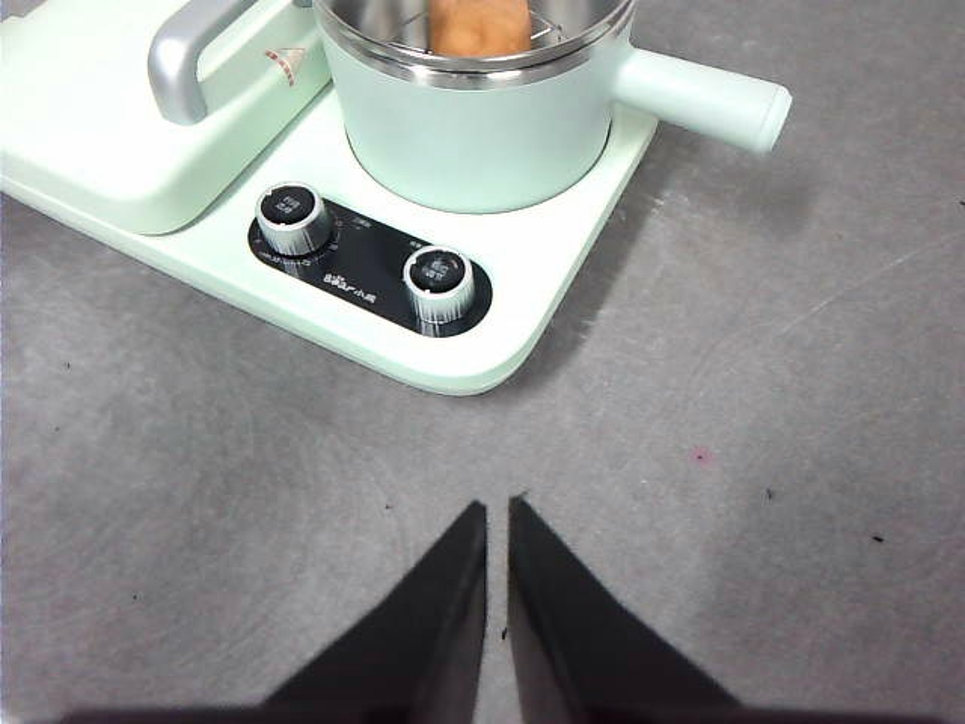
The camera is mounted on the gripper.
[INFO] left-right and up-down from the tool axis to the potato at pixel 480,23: 0.3 inches left; 4.1 inches up
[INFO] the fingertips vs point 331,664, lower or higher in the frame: higher
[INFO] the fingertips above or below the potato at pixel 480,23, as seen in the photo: below
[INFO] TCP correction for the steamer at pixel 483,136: 0.2 inches left; 2.1 inches up
